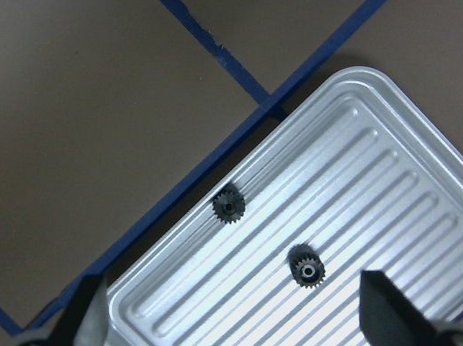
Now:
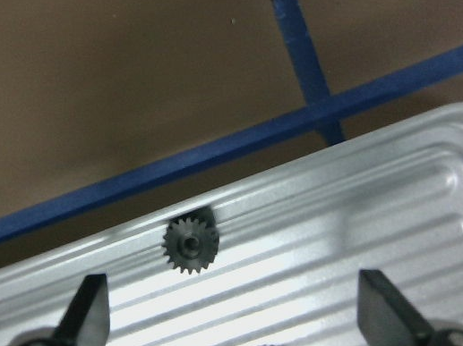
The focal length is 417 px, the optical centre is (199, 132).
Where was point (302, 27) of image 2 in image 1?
[238, 65]
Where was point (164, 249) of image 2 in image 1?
[216, 216]
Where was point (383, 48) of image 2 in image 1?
[287, 57]
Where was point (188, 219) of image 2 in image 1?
[222, 194]
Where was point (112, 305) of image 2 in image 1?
[201, 260]
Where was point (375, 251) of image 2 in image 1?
[331, 168]
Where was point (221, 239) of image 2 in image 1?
[244, 197]
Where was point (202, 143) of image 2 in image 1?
[212, 150]
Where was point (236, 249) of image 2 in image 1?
[255, 199]
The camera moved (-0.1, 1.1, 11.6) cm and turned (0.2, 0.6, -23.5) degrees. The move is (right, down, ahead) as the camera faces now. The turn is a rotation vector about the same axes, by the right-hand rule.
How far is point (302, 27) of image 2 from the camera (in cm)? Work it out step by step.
In image 1: (238, 65)
Lens distortion: small
Corrected for the turn = (238, 65) rotated by (-0.2, -0.6, 23.5) degrees = (257, 87)
Parallax in y = 87 - 27 = 60 px
Pixels from centre = 87 - 132 = -45 px
Depth = (focal length * move down - pixels from centre * move ahead) / parallax = (417 * 1.1 - (-45) * 11.6) / 60 = (458.7 - (-522)) / 60 = 980.7 / 60 = 16.3 cm
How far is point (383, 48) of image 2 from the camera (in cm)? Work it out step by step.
In image 1: (287, 57)
Lens distortion: small
Corrected for the turn = (287, 57) rotated by (-0.2, -0.6, 23.5) degrees = (305, 99)
Parallax in x = 305 - 383 = -78 px
Pixels from centre = 305 - 199 = 106 px
Depth = (focal length * move right - pixels from centre * move ahead) / parallax = (417 * (-0.1) - 106 * 11.6) / (-78) = (-41.7 - 1229.6) / (-78) = -1271.3 / (-78) = 16.3 cm
